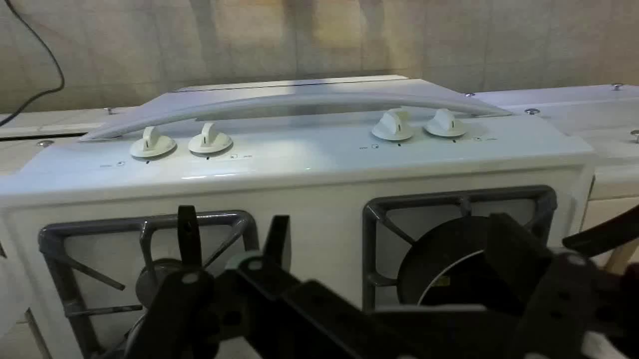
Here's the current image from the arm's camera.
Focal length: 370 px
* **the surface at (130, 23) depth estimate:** 121 cm
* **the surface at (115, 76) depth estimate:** 127 cm
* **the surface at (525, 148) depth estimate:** 47 cm
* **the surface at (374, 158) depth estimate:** 46 cm
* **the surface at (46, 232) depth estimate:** 45 cm
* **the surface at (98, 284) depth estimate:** 51 cm
